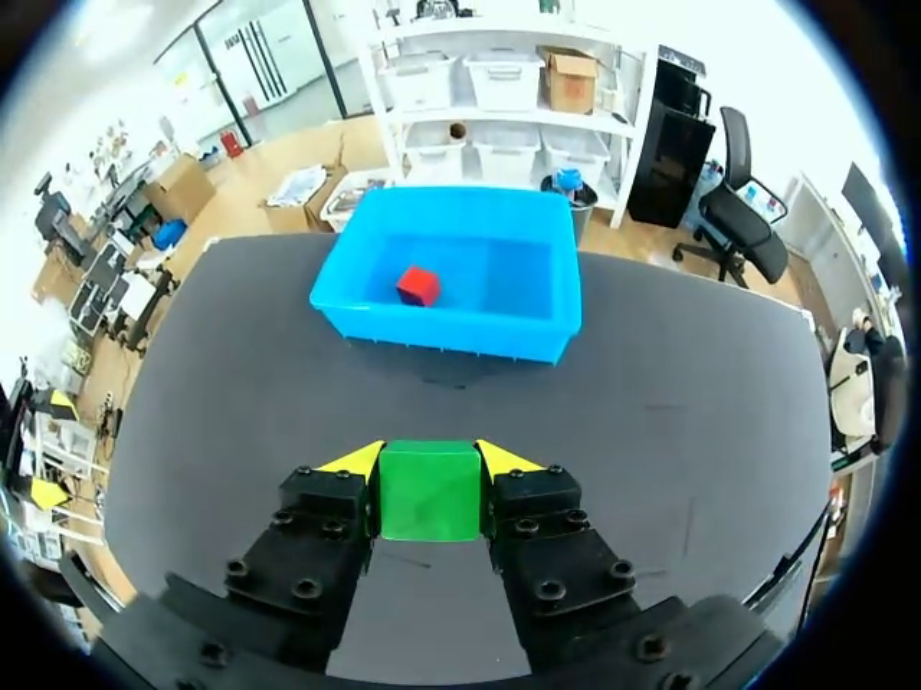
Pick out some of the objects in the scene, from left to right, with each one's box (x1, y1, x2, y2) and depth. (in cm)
- cardboard box: [259, 145, 347, 234]; 133.8 cm
- blue plastic bin: [309, 187, 581, 364]; 32.6 cm
- white storage bin: [321, 168, 393, 233]; 138.1 cm
- red cube: [397, 266, 440, 306]; 28.8 cm
- white storage bin: [406, 122, 465, 184]; 121.0 cm
- white storage bin: [471, 122, 541, 187]; 114.0 cm
- trash can: [540, 170, 599, 247]; 107.6 cm
- white storage bin: [541, 125, 610, 191]; 111.4 cm

